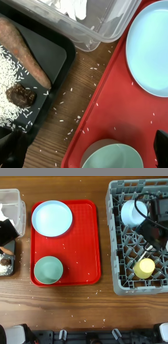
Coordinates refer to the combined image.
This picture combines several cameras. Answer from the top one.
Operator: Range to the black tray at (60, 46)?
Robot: approx. 263 millimetres
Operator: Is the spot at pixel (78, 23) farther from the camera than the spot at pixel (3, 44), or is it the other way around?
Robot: the spot at pixel (3, 44)
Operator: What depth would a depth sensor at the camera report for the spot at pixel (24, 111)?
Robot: approx. 261 millimetres
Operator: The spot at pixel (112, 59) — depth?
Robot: approx. 272 millimetres
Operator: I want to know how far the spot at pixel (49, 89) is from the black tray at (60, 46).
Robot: approx. 76 millimetres
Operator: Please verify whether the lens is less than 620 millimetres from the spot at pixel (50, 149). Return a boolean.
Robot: true
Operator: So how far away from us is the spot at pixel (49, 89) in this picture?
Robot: approx. 266 millimetres
